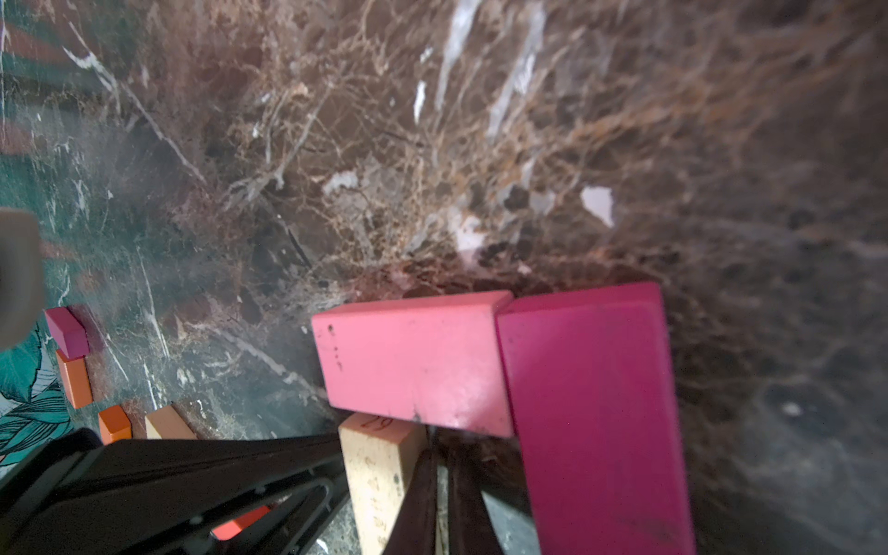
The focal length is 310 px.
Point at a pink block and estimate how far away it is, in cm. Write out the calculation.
Pixel: (584, 343)
Edges: (518, 437), (677, 417)
Apparent size = √((677 - 518)² + (437 - 417)²) = 160 px
Real size ≈ 2.9 cm
Depth = focal length × real size / apparent size = 310 × 2.9 / 160 = 5.6 cm
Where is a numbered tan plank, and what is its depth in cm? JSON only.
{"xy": [384, 444], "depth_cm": 9.1}
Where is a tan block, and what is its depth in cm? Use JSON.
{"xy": [164, 424], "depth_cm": 21.0}
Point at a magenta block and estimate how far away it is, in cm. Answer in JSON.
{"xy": [75, 336], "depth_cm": 31.1}
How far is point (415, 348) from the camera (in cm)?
7.7
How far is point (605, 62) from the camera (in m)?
0.059
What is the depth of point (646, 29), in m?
0.055
